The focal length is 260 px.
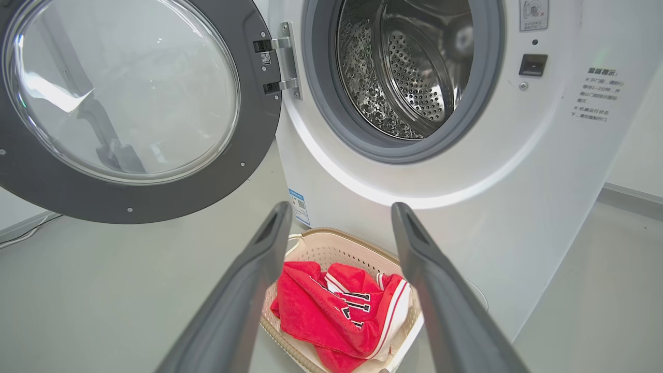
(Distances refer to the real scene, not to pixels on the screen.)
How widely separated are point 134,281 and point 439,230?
2.628 ft

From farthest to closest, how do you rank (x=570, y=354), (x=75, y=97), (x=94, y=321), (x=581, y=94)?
(x=94, y=321) → (x=570, y=354) → (x=75, y=97) → (x=581, y=94)

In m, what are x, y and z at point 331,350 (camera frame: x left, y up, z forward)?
(-0.001, -0.247, 0.435)

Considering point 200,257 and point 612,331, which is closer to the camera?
point 612,331

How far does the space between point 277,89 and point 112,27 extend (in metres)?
0.264

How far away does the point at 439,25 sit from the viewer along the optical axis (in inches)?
25.00

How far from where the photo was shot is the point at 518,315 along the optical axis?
411mm

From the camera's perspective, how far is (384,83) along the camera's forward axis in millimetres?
772

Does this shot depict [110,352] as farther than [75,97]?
Yes

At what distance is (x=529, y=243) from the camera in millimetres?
336

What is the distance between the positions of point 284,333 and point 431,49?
77.4 cm

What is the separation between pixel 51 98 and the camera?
303mm

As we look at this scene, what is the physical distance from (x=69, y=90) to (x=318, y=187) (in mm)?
430

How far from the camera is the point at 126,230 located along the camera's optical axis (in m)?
0.916

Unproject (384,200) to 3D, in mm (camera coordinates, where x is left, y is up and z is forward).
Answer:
(-101, 11, 479)

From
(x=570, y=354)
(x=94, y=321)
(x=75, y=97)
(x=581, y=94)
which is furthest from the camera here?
(x=94, y=321)

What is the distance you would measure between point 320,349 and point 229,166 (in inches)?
14.52

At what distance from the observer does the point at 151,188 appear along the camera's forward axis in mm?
423

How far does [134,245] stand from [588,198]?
1.111 metres

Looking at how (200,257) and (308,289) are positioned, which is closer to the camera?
(308,289)

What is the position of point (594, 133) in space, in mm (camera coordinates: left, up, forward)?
(-258, 71, 237)

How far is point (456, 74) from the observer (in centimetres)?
66.1

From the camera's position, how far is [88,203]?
382 mm
